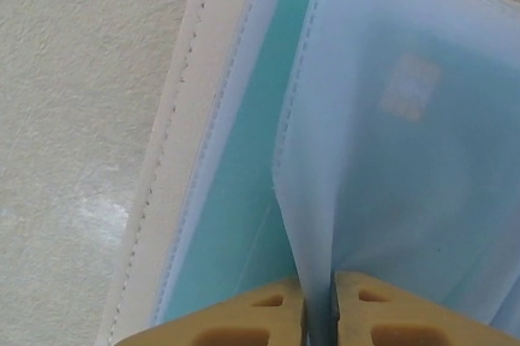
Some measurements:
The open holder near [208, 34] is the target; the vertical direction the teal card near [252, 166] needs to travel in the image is up.
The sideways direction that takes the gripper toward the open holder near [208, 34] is left.
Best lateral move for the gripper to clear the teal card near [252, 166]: right.
